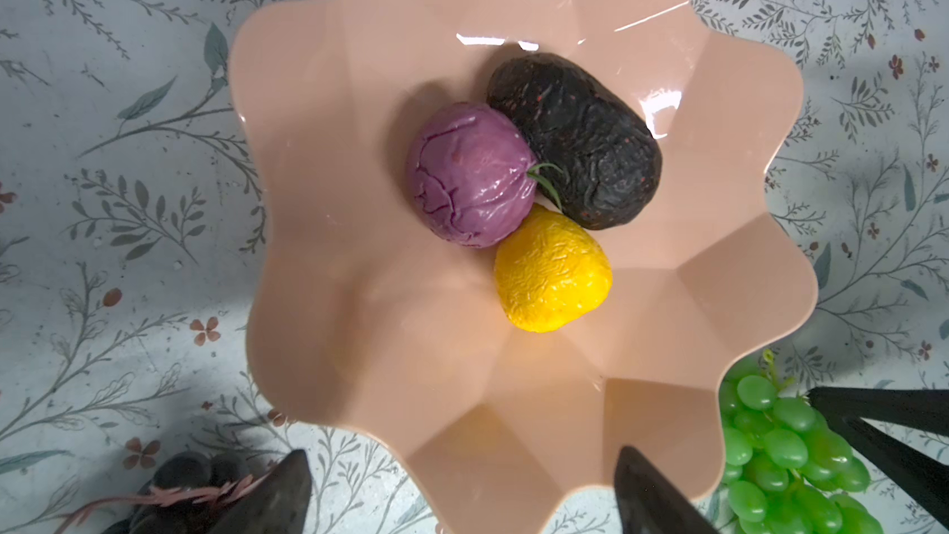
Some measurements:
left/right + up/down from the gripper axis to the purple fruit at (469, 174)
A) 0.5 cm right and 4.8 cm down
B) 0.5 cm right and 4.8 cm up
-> B)
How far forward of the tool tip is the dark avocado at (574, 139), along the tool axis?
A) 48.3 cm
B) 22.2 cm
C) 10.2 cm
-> C)
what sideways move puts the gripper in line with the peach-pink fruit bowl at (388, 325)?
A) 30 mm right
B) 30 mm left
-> B)
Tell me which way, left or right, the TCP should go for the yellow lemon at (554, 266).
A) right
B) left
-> A)
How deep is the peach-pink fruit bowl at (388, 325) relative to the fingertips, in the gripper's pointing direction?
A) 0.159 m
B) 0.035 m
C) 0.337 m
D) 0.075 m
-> D)
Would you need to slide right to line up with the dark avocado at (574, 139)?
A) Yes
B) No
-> A)
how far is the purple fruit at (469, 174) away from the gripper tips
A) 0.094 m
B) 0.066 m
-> A)
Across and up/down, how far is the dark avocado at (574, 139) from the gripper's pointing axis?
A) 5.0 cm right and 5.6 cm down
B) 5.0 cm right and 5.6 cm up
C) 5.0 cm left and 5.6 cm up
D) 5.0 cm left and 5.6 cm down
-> B)
